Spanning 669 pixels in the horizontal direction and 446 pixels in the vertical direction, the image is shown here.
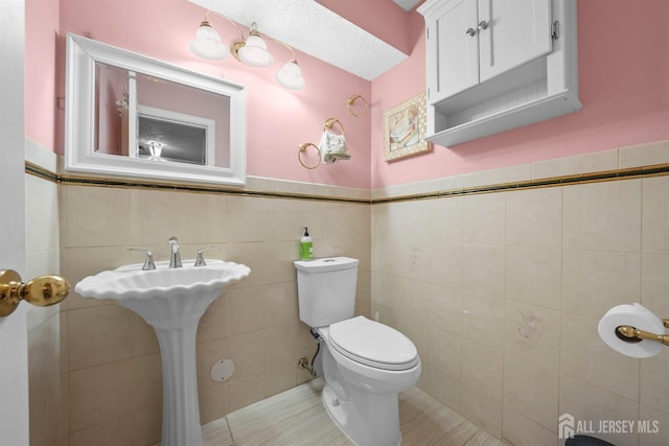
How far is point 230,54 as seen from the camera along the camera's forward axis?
1.43m

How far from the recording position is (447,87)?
129 centimetres

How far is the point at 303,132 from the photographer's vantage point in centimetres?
167

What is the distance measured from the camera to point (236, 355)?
1.42m

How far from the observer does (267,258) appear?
1507 mm

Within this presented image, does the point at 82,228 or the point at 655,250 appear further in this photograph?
the point at 82,228

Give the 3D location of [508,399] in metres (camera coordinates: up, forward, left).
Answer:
(-0.81, 1.23, -0.80)

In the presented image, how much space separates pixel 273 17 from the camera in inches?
55.3

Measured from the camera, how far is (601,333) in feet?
2.13

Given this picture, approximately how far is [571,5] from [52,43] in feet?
6.45

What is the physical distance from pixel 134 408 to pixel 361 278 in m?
1.36

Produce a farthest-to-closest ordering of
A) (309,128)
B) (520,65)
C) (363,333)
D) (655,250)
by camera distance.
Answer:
(309,128)
(363,333)
(520,65)
(655,250)

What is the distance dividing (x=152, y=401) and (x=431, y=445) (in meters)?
1.29

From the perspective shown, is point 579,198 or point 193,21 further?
point 193,21

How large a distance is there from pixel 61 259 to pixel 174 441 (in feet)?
2.79

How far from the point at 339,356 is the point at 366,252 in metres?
0.85

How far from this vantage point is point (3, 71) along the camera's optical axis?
0.34 meters

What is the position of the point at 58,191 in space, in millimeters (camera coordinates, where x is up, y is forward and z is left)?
(122, 1038, 1073)

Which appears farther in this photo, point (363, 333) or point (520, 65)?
point (363, 333)

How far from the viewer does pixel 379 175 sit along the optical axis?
1.92m

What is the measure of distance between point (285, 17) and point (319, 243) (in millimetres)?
1259

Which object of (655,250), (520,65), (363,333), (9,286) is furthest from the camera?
(363,333)

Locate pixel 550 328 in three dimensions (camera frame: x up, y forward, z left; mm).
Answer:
(-438, 1110, -896)
